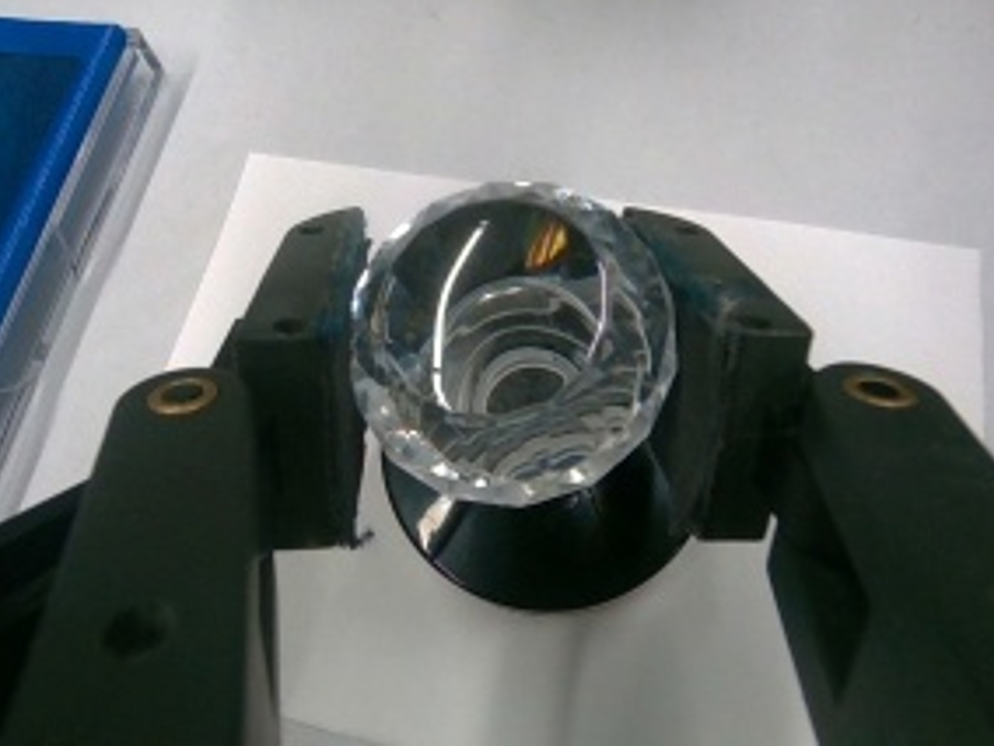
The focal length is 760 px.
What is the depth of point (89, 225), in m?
0.16
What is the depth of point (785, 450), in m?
0.08
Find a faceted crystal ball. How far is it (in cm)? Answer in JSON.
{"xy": [512, 355], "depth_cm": 8.6}
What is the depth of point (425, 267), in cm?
8.3
